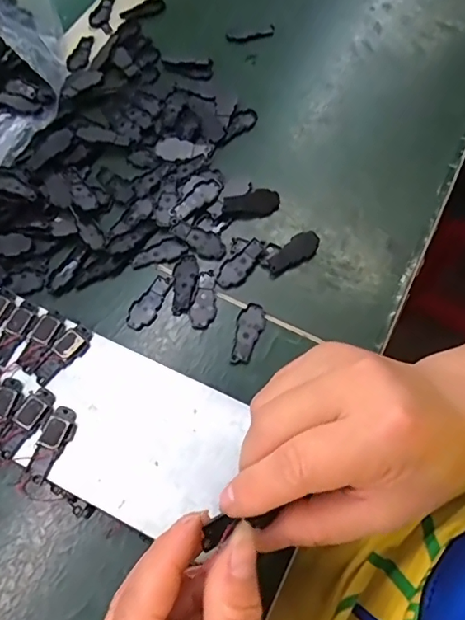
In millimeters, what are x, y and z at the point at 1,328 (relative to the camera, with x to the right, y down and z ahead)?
(-134, 11, 285)

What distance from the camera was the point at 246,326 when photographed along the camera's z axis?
301mm

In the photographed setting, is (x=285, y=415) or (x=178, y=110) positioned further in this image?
(x=178, y=110)

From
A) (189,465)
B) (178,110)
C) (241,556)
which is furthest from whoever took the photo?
(178,110)

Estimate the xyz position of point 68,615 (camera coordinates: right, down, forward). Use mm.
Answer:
(-80, 149, 241)

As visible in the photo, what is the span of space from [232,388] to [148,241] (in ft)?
0.377

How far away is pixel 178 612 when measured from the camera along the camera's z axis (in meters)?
0.210

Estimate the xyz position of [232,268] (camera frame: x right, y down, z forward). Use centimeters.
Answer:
(0.0, -2.7, 31.7)

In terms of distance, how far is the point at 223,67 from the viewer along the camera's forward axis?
0.399 meters

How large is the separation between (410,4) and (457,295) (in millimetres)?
767

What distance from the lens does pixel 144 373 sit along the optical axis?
0.276m

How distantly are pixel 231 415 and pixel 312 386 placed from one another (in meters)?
0.076

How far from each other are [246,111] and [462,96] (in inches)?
6.57

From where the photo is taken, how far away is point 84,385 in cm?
27.3

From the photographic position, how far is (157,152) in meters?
0.355

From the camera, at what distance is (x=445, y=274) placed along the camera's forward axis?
1.078 metres

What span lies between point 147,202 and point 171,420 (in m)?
0.153

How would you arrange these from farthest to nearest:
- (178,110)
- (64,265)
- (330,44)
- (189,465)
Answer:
1. (330,44)
2. (178,110)
3. (64,265)
4. (189,465)

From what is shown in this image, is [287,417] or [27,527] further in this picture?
[27,527]

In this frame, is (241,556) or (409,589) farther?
(409,589)

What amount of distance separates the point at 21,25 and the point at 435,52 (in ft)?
1.085

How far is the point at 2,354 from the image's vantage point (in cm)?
27.9

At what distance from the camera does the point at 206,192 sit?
0.334 metres
